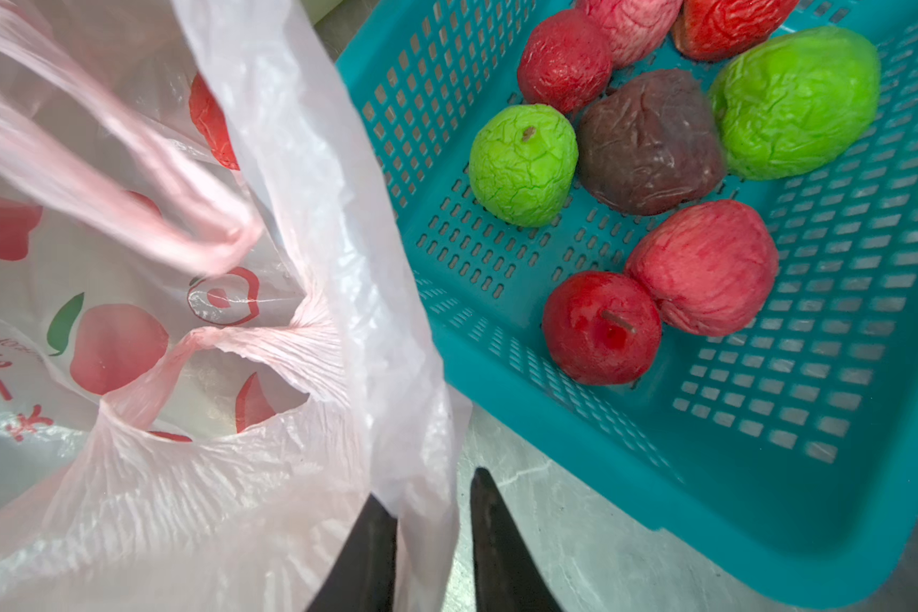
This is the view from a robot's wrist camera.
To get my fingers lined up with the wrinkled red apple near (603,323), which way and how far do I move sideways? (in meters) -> Best guess: 0.090 m to the right.
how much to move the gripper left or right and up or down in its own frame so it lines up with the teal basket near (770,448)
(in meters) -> You'd move 0.146 m to the right and 0.041 m down.
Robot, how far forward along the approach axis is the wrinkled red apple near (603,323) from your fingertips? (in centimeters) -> Still 10.5 cm.
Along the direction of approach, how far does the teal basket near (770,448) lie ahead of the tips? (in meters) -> 0.049 m more.
